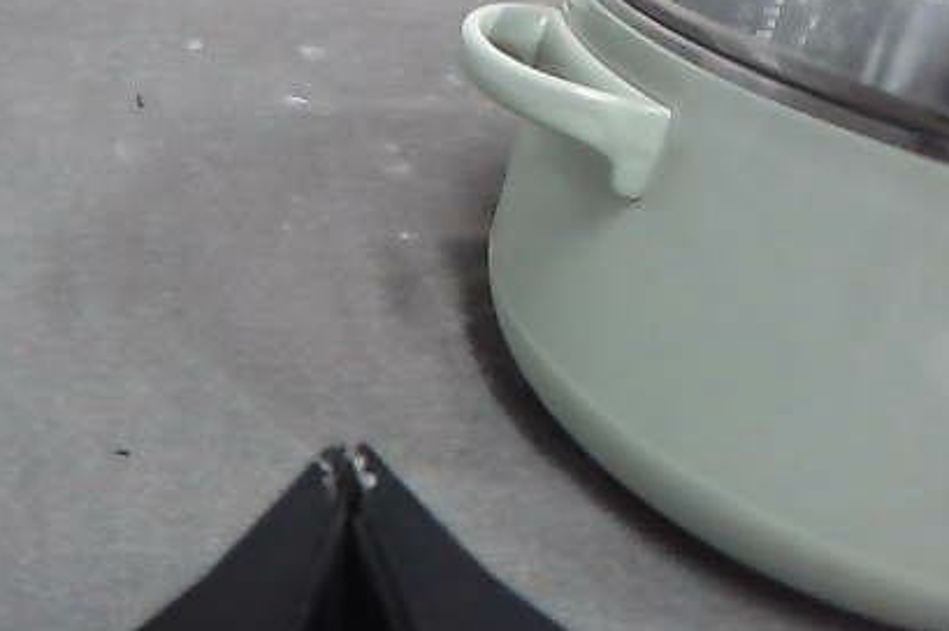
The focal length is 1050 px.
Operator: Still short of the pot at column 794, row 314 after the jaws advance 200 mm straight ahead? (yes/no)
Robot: No
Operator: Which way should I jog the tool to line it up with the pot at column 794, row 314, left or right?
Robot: Right, I think.
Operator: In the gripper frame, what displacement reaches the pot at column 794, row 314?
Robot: The gripper should go 102 mm to the right, 22 mm down and 107 mm forward.
